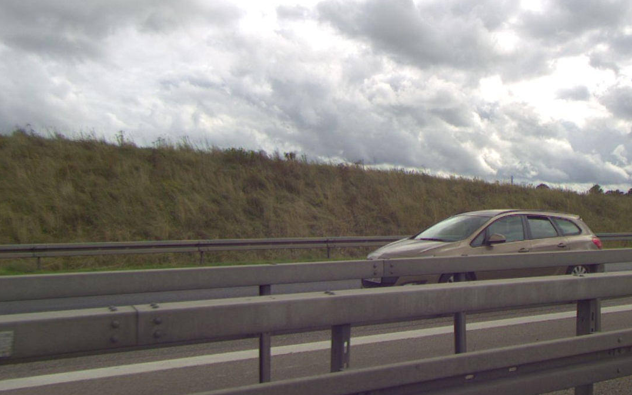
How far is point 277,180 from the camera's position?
31.7m

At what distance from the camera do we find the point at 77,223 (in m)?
23.9

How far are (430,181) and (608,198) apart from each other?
1966 cm

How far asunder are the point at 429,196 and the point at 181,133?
50.5 ft

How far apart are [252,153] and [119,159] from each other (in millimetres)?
7301

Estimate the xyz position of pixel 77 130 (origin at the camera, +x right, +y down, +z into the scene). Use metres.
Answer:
(-11.56, -3.14, 29.63)

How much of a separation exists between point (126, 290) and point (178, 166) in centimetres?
2609

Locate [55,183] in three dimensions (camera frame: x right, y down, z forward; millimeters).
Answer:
(-10918, -573, 25623)

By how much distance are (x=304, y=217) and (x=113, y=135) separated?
10.7 meters

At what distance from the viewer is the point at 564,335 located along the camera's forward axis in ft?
21.3

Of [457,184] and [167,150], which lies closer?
[167,150]

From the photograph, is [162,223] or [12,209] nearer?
[12,209]

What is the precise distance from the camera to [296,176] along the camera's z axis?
32186 millimetres

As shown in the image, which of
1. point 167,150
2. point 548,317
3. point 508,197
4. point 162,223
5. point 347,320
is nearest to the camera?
point 347,320

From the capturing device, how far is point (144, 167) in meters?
28.4

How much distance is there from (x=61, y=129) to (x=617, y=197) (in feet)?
144

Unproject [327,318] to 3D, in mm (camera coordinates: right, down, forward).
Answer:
(65, 615, 3046)

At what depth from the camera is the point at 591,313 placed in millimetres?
7730

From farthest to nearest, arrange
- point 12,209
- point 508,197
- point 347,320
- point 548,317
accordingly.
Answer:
1. point 508,197
2. point 12,209
3. point 548,317
4. point 347,320

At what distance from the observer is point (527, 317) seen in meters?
7.36

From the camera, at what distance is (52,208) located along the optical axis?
79.8 ft

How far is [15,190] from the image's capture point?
2455 cm

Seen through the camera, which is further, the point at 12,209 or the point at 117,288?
the point at 12,209
